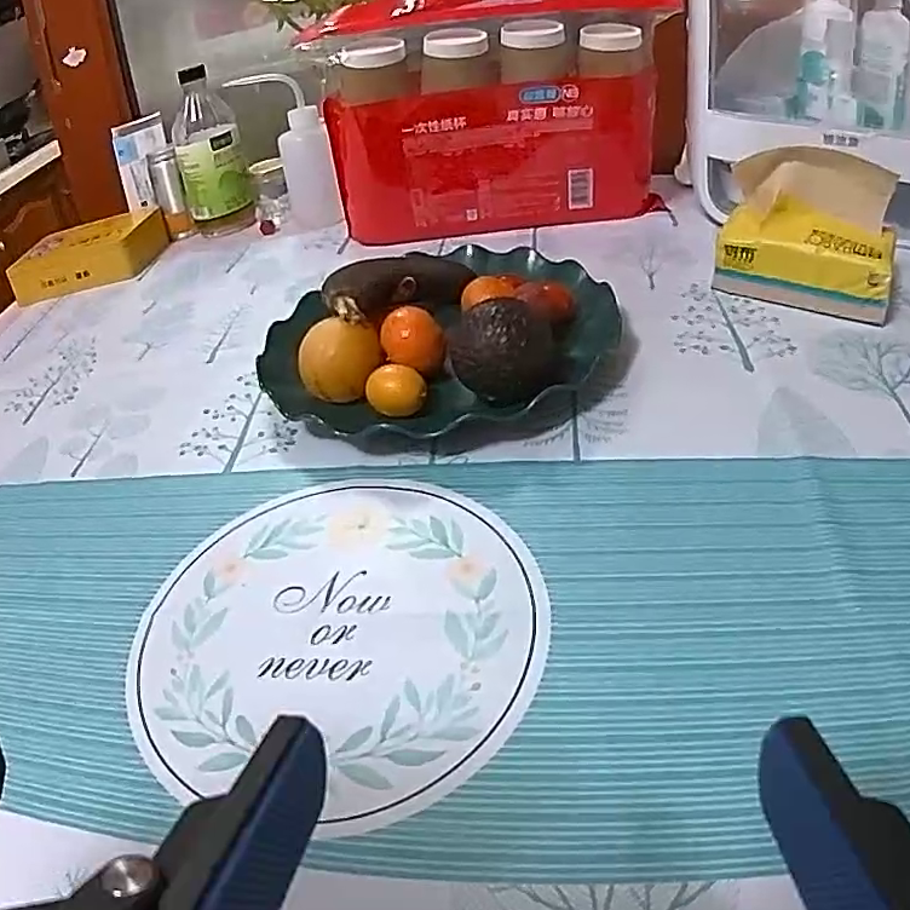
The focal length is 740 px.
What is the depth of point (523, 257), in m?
0.54
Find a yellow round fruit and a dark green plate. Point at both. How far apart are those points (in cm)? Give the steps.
Yellow round fruit: pixel (340, 355), depth ≈ 42.1 cm
Dark green plate: pixel (588, 339), depth ≈ 46.4 cm
Gap across the image ≈ 15.1 cm
Depth gap = 46.4 - 42.1 = 4.3 cm
Total distance = √(gap across the image² + depth gap²) = √(15.1² + 4.3²) = 15.7 cm
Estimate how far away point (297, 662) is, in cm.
31.4
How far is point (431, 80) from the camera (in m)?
0.53
